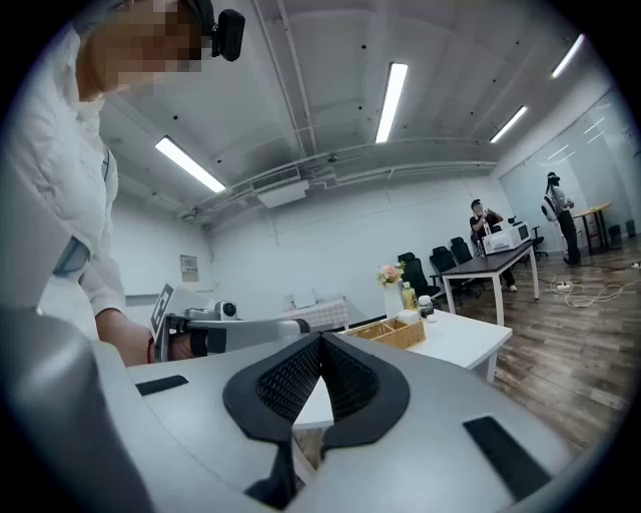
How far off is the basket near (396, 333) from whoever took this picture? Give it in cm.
About 48 centimeters
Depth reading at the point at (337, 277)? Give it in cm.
About 288 centimeters
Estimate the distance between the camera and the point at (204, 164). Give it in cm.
About 194 centimeters
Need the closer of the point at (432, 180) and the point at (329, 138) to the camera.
The point at (329, 138)
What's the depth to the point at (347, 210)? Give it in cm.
About 305 centimeters
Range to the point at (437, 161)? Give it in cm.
About 241 centimeters
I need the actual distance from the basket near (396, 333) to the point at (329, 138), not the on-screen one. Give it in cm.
About 317 centimeters
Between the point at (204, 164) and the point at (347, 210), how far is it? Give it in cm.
About 281 centimeters
